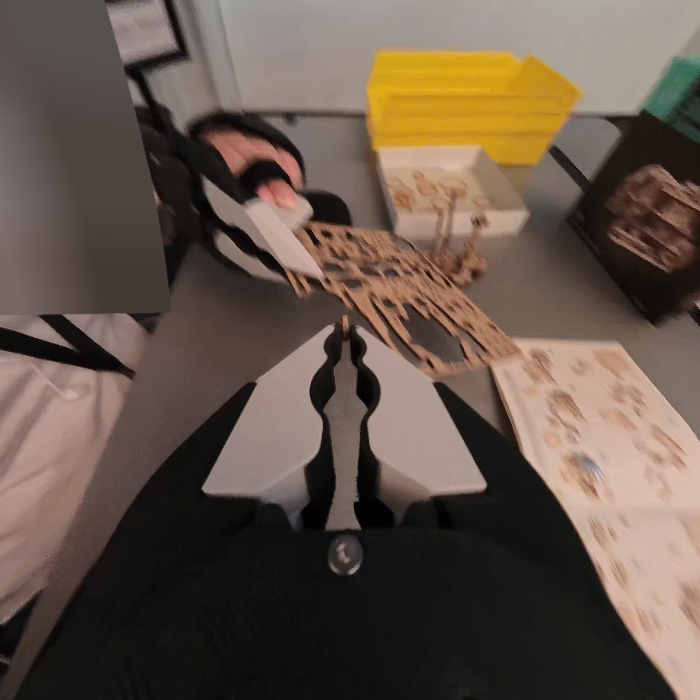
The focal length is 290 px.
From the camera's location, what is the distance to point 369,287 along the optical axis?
22.2 centimetres

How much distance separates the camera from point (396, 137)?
45.8cm

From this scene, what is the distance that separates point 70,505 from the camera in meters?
0.254

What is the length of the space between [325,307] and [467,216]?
0.219 m

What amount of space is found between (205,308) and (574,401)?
0.369m

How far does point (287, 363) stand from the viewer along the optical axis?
10.4 centimetres

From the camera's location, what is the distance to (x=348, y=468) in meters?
0.231

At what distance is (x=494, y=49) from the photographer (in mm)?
2139

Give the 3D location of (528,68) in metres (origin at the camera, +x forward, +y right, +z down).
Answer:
(0.527, 0.320, -0.504)

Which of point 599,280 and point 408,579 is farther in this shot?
point 599,280

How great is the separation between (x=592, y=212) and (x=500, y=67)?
38.3 cm

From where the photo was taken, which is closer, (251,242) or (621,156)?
(251,242)

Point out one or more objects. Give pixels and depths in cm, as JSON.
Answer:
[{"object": "counter", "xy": [227, 341], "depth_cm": 29.7}, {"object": "cut-out wooden sheet", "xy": [397, 299], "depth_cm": 22.6}]

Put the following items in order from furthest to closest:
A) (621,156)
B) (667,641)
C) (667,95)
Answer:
(621,156)
(667,95)
(667,641)

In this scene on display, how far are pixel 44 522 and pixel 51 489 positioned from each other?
2.8cm

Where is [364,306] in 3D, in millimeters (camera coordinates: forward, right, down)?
(200, 10, -30)

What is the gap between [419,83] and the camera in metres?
0.550

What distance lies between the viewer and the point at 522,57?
2172 mm
